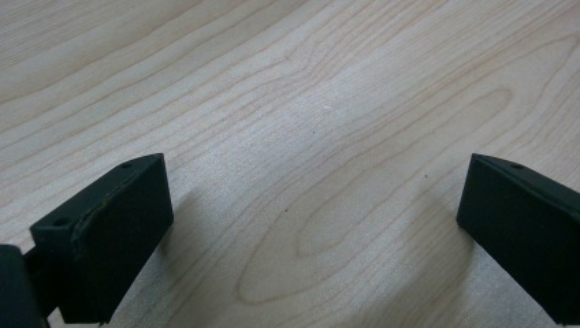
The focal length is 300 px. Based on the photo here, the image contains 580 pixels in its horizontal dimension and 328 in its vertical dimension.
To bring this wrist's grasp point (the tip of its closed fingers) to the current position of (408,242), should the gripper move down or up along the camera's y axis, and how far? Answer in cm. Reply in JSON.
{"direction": "down", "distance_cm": 2.1}

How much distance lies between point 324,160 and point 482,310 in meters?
0.060

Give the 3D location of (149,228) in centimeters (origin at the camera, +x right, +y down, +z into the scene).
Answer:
(-3.4, 1.5, 7.1)

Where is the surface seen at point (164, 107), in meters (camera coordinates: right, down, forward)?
(-0.045, -0.021, 0.107)

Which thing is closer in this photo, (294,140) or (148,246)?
(148,246)

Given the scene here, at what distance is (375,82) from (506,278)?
75 millimetres

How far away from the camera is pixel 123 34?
122 mm

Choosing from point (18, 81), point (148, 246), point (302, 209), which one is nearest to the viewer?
point (148, 246)

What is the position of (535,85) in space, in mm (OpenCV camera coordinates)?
(93, -30, 112)

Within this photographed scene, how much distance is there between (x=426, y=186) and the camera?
9.4cm

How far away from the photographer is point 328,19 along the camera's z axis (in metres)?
0.126

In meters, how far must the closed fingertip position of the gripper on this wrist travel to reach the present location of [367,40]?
0.058

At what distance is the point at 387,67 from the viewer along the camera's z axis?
11.5 centimetres

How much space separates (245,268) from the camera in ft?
0.275

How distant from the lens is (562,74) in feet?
0.374

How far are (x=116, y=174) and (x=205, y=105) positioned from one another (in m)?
0.046

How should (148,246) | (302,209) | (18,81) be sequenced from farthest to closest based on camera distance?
(18,81), (302,209), (148,246)

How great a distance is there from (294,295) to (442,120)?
77mm

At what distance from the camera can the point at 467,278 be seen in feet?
0.272

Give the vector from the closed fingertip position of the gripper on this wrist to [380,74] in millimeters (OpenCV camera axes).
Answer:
(25, -36, 2)

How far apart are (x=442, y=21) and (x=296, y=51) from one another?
0.214 ft

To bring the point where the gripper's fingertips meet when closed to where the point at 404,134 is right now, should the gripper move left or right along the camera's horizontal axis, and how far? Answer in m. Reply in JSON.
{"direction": "right", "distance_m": 0.029}

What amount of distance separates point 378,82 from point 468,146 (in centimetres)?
3.9

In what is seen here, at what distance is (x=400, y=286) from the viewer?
8.2 centimetres

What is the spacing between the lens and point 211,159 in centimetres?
9.8
